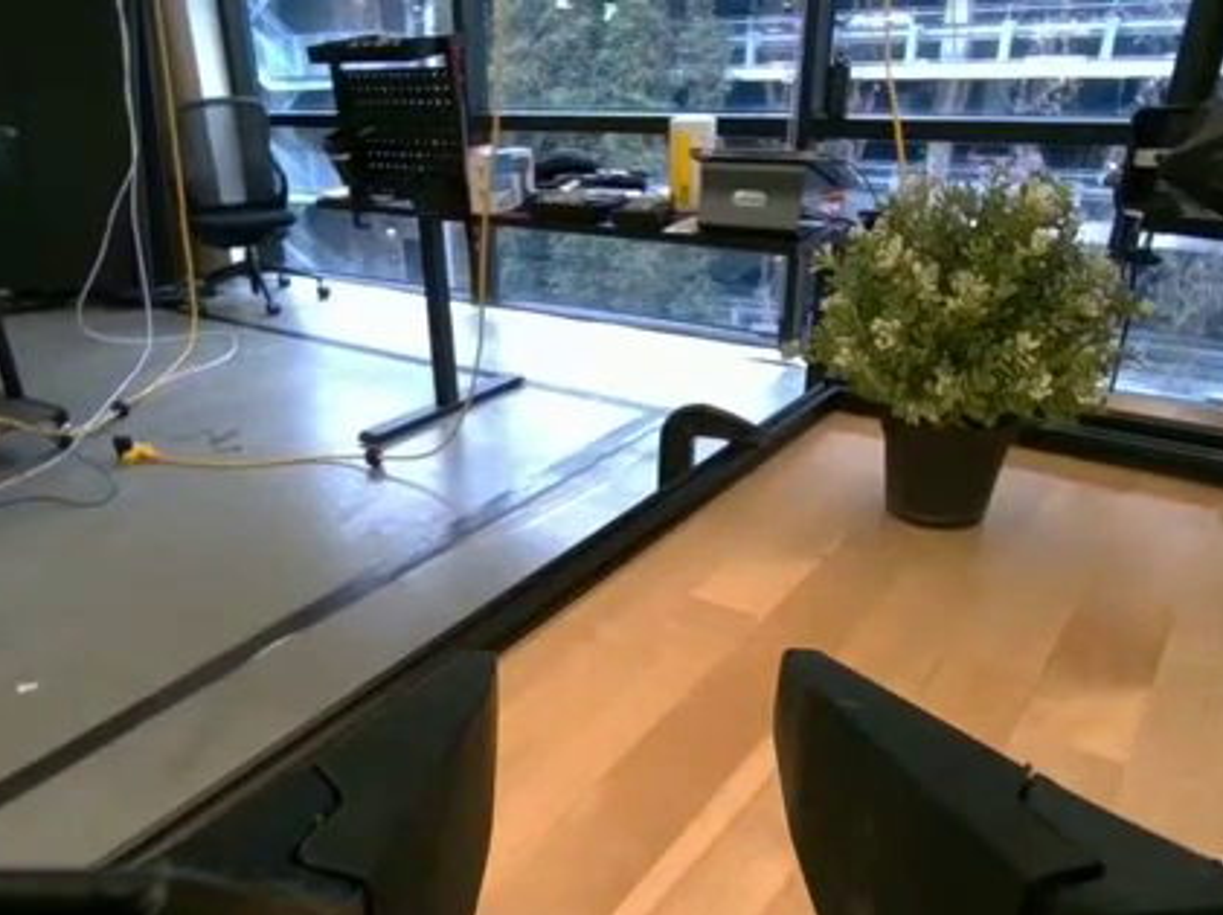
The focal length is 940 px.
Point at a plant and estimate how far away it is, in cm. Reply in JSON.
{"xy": [971, 309], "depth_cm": 53.3}
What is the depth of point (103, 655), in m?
2.041
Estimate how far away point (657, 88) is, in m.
3.662
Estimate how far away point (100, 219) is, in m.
3.888
